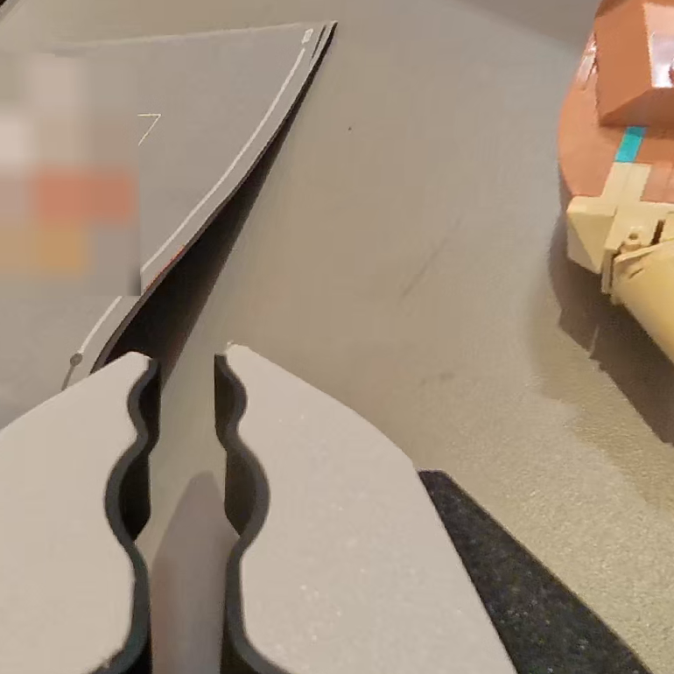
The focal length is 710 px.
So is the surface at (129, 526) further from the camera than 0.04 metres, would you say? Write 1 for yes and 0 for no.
1
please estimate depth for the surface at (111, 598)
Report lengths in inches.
2.8
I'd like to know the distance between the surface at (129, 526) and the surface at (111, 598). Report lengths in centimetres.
2.6
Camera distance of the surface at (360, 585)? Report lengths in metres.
0.078
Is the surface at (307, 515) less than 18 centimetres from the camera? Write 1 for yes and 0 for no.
1
